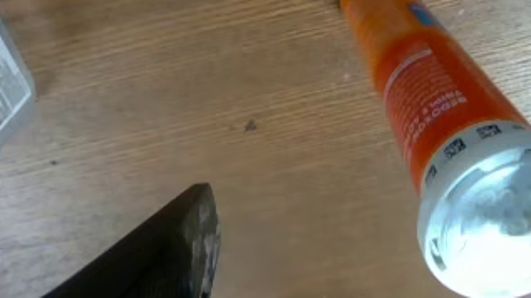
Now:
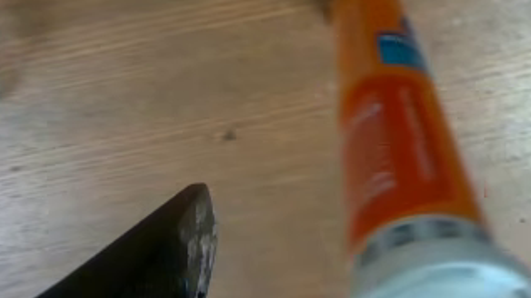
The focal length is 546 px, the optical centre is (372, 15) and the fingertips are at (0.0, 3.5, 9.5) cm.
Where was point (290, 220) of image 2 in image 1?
[308, 206]
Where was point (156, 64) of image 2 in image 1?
[182, 60]
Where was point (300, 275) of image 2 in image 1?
[319, 260]
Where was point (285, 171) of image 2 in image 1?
[302, 159]
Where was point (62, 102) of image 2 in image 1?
[96, 99]
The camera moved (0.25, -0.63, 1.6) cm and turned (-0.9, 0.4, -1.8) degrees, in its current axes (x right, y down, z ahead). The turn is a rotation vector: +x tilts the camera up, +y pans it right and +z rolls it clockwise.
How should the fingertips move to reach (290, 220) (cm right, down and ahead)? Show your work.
Same point in image 1: (308, 206)
Lens distortion: small
With the camera's turn undone = (308, 206) rotated by (0.9, -0.4, 1.8) degrees = (299, 194)
Shift in y = 194 − 220 = -26 px
Pixels from centre = 194 − 15 = 179 px
Depth = (focal length × move down − pixels from centre × move ahead) / shift = (546 × (-0.63) − 179 × 1.6) / (-26) = (-343.98 − 286.4) / (-26) = -630.38 / (-26) = 24.2 cm
Right of the camera = (x − centre x) × depth / focal length = (290 − 372) × 24.2 / 546 = -3.6 cm
Down from the camera = (y − centre y) × depth / focal length = (220 − 15) × 24.2 / 546 = 9.1 cm
Offset = (right, down, depth) − fingertips = (-3.6, 9.1, 24.2) − (0.0, 3.5, 9.5) = (-3.6, 5.6, 14.7) cm
If I closed now, would that point be between the fingertips? no
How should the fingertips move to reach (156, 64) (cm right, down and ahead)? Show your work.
Same point in image 1: (182, 60)
Lens distortion: small
With the camera's turn undone = (182, 60) rotated by (0.9, -0.4, 1.8) degrees = (177, 45)
Shift in x = 177 − 156 = 21 px
Pixels from centre = 177 − 372 = -195 px
Depth = (focal length × move right − pixels from centre × move ahead) / shift = (546 × 0.25 − (-195) × 1.6) / 21 = (136.5 − (-312)) / 21 = 448.5 / 21 = 21.4 cm
Right of the camera = (x − centre x) × depth / focal length = (156 − 372) × 21.4 / 546 = -8.5 cm
Down from the camera = (y − centre y) × depth / focal length = (64 − 15) × 21.4 / 546 = 1.9 cm
Offset = (right, down, depth) − fingertips = (-8.5, 1.9, 21.4) − (0.0, 3.5, 9.5) = (-8.5, -1.6, 11.9) cm
If I closed now, would that point be between the fingertips? no
